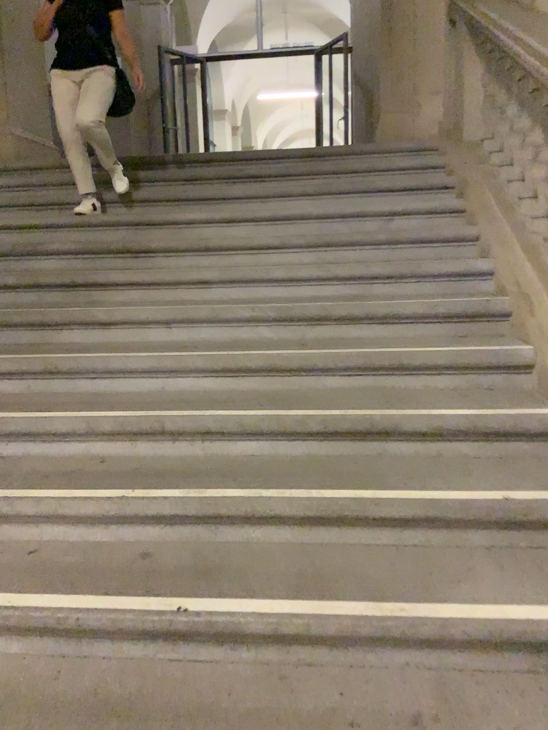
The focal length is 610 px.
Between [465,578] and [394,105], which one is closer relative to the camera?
[465,578]

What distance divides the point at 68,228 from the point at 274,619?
2.70 meters

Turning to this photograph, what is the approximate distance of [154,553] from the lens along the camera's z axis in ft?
5.70

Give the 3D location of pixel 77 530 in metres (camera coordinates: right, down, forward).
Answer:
(-0.58, 0.52, 1.81)

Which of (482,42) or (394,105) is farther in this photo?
(394,105)

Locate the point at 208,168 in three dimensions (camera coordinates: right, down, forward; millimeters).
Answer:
(-445, -1303, 4188)

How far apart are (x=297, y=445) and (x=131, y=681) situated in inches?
33.7

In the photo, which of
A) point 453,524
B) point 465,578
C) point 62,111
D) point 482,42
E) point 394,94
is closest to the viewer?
point 465,578

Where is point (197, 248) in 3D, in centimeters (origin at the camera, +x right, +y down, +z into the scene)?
(-41, -59, 326)

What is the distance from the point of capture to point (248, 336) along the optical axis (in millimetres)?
2506

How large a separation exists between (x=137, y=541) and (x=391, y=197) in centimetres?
267

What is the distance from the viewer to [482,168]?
3344 millimetres

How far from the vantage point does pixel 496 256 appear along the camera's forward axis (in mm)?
2721

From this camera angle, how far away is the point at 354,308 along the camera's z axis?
2645mm

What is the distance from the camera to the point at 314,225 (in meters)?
3.45

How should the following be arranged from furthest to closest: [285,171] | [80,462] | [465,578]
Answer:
1. [285,171]
2. [80,462]
3. [465,578]

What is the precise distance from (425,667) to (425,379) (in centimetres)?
104

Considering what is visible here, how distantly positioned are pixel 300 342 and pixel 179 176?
7.06 ft

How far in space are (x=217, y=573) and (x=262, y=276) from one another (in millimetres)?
1646

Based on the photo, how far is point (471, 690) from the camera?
1.39 metres

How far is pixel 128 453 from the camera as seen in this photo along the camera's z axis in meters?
2.06

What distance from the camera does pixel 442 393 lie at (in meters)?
2.13

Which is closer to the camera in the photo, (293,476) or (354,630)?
(354,630)
